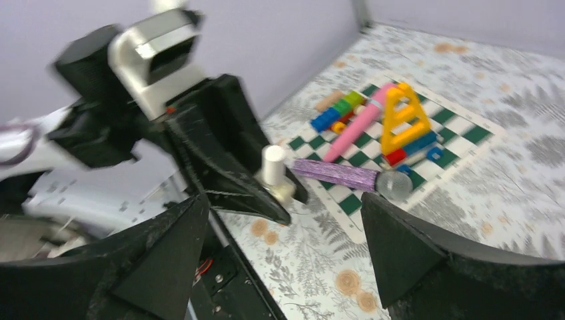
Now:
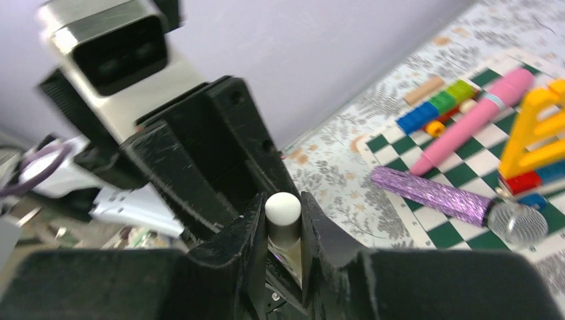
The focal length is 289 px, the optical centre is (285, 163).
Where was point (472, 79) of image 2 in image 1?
[361, 91]
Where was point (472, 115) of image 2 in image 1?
[363, 115]
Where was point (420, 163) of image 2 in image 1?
[330, 152]
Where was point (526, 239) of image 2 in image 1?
[401, 194]
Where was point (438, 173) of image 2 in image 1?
[342, 159]
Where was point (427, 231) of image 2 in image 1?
[338, 203]
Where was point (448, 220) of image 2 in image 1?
[352, 192]
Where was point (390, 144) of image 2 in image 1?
[307, 142]
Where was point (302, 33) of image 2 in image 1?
[228, 53]
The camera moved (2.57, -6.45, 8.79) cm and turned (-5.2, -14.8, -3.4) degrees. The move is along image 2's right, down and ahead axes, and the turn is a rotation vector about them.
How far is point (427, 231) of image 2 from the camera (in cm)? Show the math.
Same point in image 1: (338, 203)
Lens distortion: small
With the camera's turn undone = (338, 203) rotated by (5.2, 14.8, 3.4) degrees = (418, 184)
Parallax in y = 184 - 231 = -47 px
Pixels from centre = 184 - 163 = 21 px
Depth = (focal length * move down - pixels from centre * move ahead) / parallax = (289 * (-6.45) - 21 * 8.79) / (-47) = (-1864.05 - 184.59) / (-47) = -2048.64 / (-47) = 43.6 cm
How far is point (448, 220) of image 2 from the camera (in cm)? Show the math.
Same point in image 1: (352, 192)
Lens distortion: small
With the camera's turn undone = (352, 192) rotated by (5.2, 14.8, 3.4) degrees = (436, 174)
Parallax in y = 174 - 220 = -46 px
Pixels from centre = 174 - 163 = 11 px
Depth = (focal length * move down - pixels from centre * move ahead) / parallax = (289 * (-6.45) - 11 * 8.79) / (-46) = (-1864.05 - 96.69) / (-46) = -1960.74 / (-46) = 42.6 cm
